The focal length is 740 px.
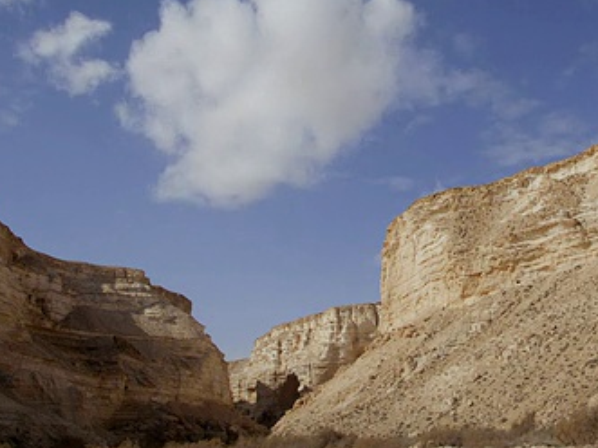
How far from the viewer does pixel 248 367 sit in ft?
204

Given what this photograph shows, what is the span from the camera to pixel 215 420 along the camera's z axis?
132 feet

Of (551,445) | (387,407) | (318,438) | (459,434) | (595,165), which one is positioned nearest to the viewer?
(551,445)

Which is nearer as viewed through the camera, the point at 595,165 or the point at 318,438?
the point at 318,438

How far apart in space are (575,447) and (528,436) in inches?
156

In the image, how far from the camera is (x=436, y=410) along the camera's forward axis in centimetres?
2520

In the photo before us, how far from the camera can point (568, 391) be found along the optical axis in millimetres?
20103

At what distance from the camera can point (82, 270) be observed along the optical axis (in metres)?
44.1

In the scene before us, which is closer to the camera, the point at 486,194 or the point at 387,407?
the point at 387,407

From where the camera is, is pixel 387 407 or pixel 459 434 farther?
pixel 387 407

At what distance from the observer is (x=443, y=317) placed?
36007 millimetres

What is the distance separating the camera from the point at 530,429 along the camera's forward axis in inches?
740

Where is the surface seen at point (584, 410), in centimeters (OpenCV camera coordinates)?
(695, 457, 1727)

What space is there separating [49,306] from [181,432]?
31.2 ft

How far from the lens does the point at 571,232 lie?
3190 cm

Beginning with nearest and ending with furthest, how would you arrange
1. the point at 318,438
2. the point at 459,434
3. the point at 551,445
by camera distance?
the point at 551,445
the point at 459,434
the point at 318,438

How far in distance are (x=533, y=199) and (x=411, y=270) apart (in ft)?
30.0

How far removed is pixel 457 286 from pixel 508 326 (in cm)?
852

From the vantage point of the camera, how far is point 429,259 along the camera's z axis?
40.1 m

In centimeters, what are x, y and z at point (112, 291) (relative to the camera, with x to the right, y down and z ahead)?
(-1058, 390, 4405)

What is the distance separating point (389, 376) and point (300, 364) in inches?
976

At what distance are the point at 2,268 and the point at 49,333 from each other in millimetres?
4398

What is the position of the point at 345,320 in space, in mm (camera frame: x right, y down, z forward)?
(3623, 7319, 55699)
